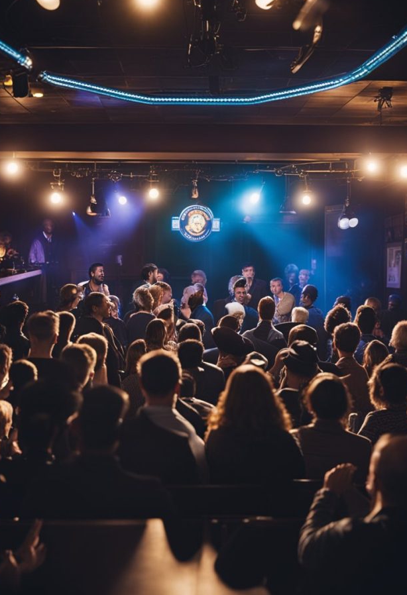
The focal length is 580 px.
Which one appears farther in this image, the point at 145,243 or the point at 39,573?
the point at 145,243

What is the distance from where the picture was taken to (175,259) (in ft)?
47.6

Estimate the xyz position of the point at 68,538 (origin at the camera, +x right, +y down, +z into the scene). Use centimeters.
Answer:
(-43, 77, 186)

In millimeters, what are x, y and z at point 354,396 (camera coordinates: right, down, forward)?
(1073, 701, 4071)

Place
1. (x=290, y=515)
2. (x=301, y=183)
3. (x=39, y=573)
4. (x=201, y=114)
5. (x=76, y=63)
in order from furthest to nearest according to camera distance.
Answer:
1. (x=301, y=183)
2. (x=201, y=114)
3. (x=76, y=63)
4. (x=290, y=515)
5. (x=39, y=573)

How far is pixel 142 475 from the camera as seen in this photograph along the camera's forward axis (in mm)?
2219

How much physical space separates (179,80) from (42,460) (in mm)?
4927

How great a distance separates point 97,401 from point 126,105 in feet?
18.6

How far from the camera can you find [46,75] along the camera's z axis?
5.13 m

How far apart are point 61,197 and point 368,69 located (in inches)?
316

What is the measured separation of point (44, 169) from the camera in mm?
10484

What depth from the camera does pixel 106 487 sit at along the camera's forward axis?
6.49 feet

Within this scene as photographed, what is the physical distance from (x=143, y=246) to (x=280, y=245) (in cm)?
344

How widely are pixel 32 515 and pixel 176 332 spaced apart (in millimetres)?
4834

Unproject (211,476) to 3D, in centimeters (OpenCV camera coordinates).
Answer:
(3, 80, 258)

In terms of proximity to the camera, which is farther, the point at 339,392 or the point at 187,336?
the point at 187,336

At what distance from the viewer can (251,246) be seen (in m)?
14.4

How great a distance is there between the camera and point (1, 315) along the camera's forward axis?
4796mm

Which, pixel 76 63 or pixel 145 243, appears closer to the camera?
pixel 76 63

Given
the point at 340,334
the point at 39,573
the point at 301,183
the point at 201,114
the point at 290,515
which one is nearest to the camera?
the point at 39,573

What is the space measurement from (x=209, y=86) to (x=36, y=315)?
138 inches

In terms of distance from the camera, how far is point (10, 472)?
241 centimetres

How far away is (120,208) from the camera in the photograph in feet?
47.3
